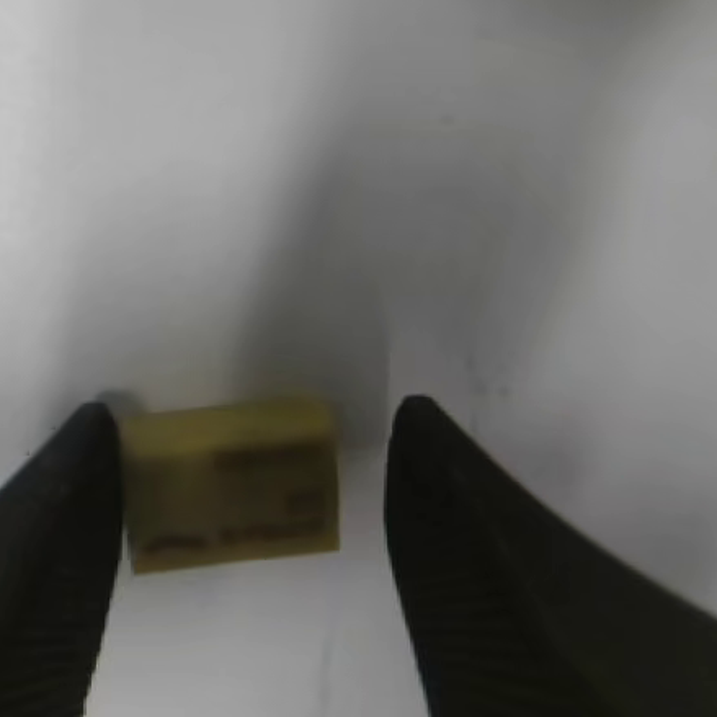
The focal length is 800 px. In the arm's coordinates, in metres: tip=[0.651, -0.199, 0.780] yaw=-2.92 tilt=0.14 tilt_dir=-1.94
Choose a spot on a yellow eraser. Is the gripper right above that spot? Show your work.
Yellow eraser: pixel (226, 484)
Where the gripper would land: (259, 462)
Offset right in the picture ≈ -0.005 m
Offset up in the picture ≈ 0.002 m
Picture right, in the arm's axes = (cos(yaw), sin(yaw)) = (cos(-2.92), sin(-2.92)) = (-0.976, -0.220)
Picture up, in the arm's axes = (-sin(yaw), cos(yaw)) = (0.220, -0.976)
Move = offset right × picture right + offset up × picture up = -0.005 × (-0.976, -0.220) + 0.002 × (0.220, -0.976) = (0.005, -0.001) m
New position = tip + move = (0.651, -0.199) + (0.005, -0.001) = (0.656, -0.200) m
Length of the move = √(0.005² + (-0.001)²) = 0.005 m
Lined up (within 0.02 m)? 0.005 < 0.02, so yes
